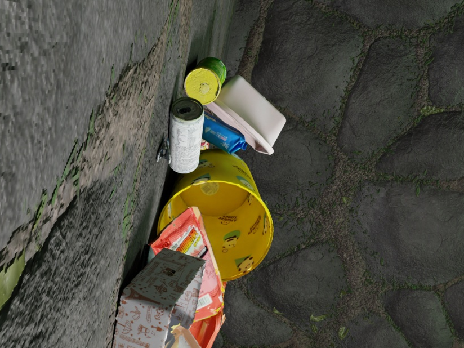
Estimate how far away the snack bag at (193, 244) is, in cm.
99.5
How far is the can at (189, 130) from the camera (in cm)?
91.9
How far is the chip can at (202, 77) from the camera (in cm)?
108.7
